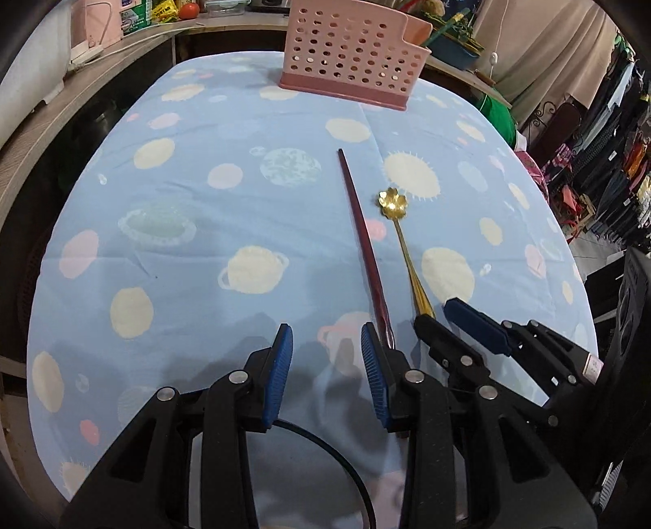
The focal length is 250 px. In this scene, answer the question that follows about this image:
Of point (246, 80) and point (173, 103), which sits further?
point (246, 80)

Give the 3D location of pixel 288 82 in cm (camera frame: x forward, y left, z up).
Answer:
(27.0, 5.0, 24.5)

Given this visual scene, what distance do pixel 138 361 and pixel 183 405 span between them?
0.253 ft

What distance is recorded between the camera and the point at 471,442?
0.056 m

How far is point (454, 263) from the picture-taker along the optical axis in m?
0.190

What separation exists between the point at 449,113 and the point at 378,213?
1.067 feet

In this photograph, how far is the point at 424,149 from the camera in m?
0.258

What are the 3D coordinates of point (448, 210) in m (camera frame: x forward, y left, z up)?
(0.218, -0.118, 0.052)

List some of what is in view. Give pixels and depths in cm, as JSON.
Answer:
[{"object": "blue dotted tablecloth", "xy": [182, 265], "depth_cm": 14.5}, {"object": "dark red chopstick", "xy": [363, 240], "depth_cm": 18.0}, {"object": "gold flower-bowl spoon", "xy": [400, 240], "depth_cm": 18.9}, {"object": "pink perforated utensil basket", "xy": [354, 53], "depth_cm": 22.6}]

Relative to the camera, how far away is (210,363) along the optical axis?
12.3cm

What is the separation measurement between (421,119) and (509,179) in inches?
6.40

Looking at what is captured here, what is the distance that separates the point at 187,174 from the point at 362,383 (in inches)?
8.07

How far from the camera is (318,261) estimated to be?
0.545ft

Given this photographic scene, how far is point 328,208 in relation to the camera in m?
0.188

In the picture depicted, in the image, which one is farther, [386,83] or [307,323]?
[386,83]

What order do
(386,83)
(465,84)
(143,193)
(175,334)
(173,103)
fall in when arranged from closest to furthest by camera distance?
(175,334) → (143,193) → (173,103) → (386,83) → (465,84)

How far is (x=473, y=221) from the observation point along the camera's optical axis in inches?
8.67

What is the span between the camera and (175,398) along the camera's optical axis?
0.210ft
